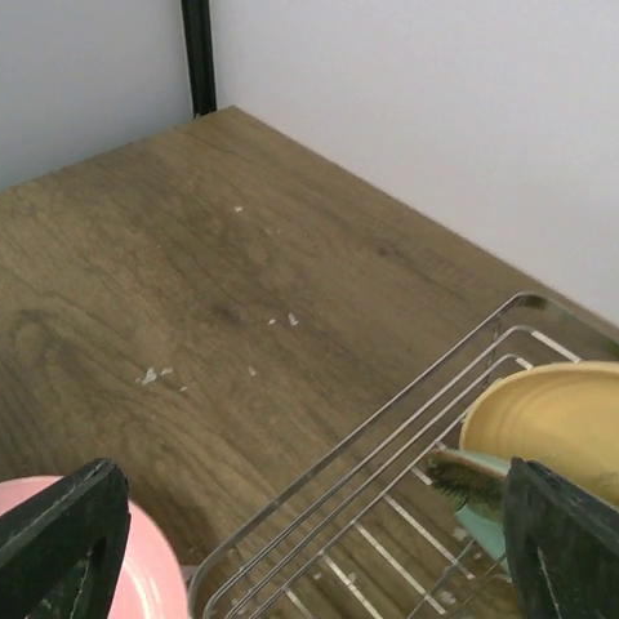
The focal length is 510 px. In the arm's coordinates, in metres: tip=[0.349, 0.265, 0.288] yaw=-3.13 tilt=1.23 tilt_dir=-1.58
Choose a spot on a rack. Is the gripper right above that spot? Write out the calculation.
Rack: at (357, 540)
Going straight down, the gripper lands: below the image
Error right in the image ~ 0.049 m
Error up in the image ~ 0.092 m
Image right, in the arm's axes = (cos(yaw), sin(yaw)) = (cos(-3.13), sin(-3.13)) = (-1.000, -0.012)
Image up, in the arm's axes = (-sin(yaw), cos(yaw)) = (0.012, -1.000)
Move = error right * image right + error up * image up = 0.049 * (-1.000, -0.012) + 0.092 * (0.012, -1.000) = (-0.048, -0.093) m
New position = tip + move = (0.349, 0.265) + (-0.048, -0.093) = (0.301, 0.172) m
Distance to move = sqrt((-0.048)**2 + (-0.093)**2) = 0.105 m
Lined up (within 0.02 m)? 0.105 >= 0.02, so no
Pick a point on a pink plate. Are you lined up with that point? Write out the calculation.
Pink plate: at (151, 592)
Going straight down, the gripper lands: below the image
Error right in the image ~ -0.080 m
Error up in the image ~ 0.051 m
Image right, in the arm's axes = (cos(yaw), sin(yaw)) = (cos(-3.13), sin(-3.13)) = (-1.000, -0.012)
Image up, in the arm's axes = (-sin(yaw), cos(yaw)) = (0.012, -1.000)
Move = error right * image right + error up * image up = -0.080 * (-1.000, -0.012) + 0.051 * (0.012, -1.000) = (0.081, -0.050) m
New position = tip + move = (0.349, 0.265) + (0.081, -0.050) = (0.430, 0.215) m
Distance to move = sqrt(0.081**2 + (-0.050)**2) = 0.095 m
Lined up (within 0.02 m)? 0.095 >= 0.02, so no
